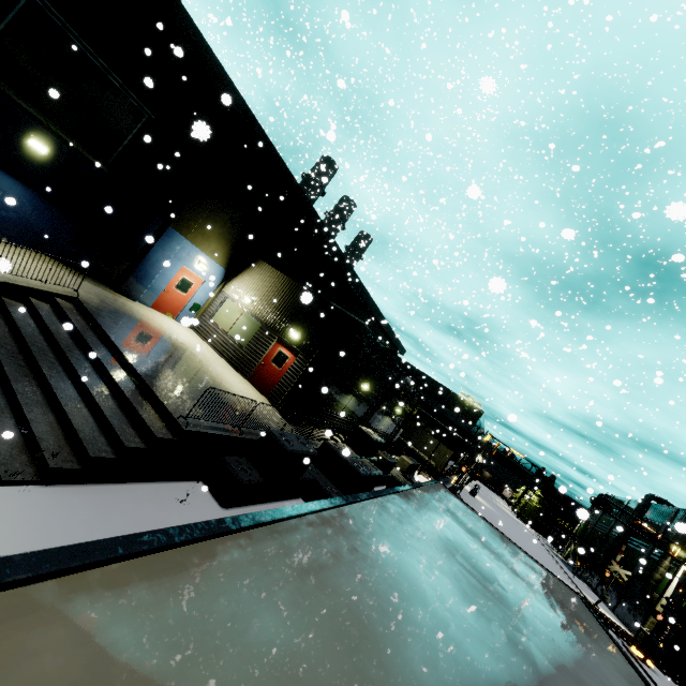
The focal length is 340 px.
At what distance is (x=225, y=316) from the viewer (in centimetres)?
1739

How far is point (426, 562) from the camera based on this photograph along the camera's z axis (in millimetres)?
2258

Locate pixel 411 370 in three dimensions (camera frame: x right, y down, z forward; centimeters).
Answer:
(1021, 410, 5147)

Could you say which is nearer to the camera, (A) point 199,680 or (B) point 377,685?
(A) point 199,680

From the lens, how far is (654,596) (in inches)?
1427

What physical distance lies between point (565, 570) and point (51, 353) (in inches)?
2509

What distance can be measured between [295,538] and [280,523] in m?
0.09

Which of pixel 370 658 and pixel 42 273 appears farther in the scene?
pixel 42 273

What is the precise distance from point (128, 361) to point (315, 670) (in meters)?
9.45

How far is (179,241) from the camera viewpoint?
15.0 metres

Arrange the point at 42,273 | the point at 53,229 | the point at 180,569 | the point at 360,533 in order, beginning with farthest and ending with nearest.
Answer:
the point at 53,229
the point at 42,273
the point at 360,533
the point at 180,569

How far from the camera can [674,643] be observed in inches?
1175

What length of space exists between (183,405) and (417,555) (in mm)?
7598

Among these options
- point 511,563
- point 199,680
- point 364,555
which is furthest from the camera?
point 511,563

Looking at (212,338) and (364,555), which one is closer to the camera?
(364,555)

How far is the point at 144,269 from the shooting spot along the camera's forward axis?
14492 millimetres

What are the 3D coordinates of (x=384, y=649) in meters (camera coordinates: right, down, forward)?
(0.14, 1.07, 1.20)

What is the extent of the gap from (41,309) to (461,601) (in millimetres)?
11820

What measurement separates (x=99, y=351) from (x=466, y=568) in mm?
9484

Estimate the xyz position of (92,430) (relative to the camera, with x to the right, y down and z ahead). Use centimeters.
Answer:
(-486, 170, 666)

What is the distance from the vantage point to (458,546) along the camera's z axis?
322cm

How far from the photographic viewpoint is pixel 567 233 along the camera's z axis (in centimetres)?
357

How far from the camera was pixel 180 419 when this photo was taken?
764 cm
